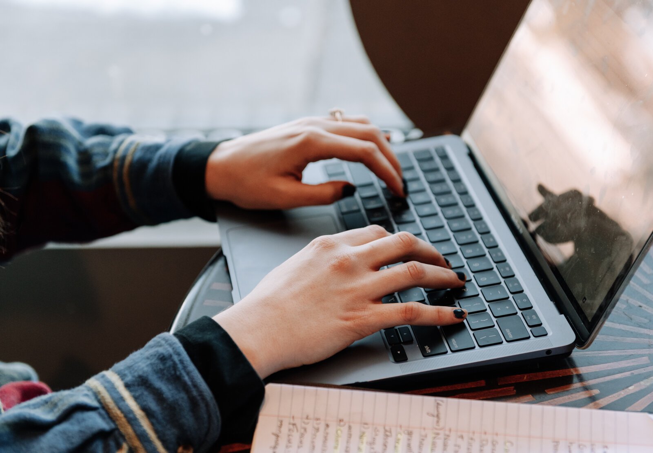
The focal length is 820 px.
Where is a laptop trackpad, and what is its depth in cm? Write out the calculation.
Position in the image: (271, 246)
Edges: (232, 269), (331, 215)
Apparent size = √((331 − 232)² + (269 − 215)²) = 113 px
Real size ≈ 8.3 cm
Distance = focal length × real size ÷ apparent size = 820 × 8.3 ÷ 113 = 60.2 cm
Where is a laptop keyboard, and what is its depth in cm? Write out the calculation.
Position in the image: (454, 240)
Edges: (356, 163), (501, 343)
Apparent size = √((501 − 356)² + (343 − 163)²) = 231 px
Real size ≈ 16.5 cm
Distance = focal length × real size ÷ apparent size = 820 × 16.5 ÷ 231 = 58.6 cm
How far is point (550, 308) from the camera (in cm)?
53.5
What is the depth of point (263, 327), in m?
0.51
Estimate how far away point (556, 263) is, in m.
0.56
